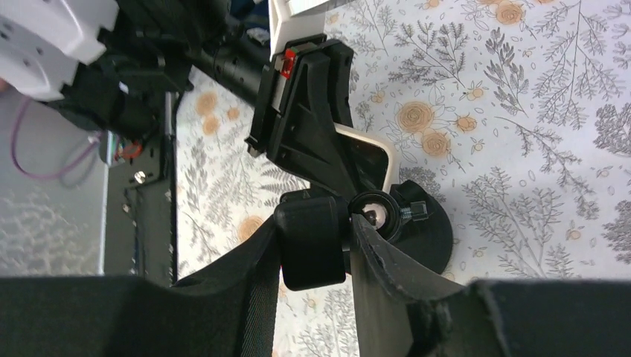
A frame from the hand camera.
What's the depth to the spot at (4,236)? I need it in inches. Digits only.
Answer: 21.7
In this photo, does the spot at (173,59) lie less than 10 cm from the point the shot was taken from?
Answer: no
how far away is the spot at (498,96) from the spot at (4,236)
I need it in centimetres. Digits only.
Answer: 79.0
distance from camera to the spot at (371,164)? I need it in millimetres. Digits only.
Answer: 254
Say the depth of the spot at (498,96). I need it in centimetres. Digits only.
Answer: 34.5
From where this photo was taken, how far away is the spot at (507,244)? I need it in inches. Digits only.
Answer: 12.1
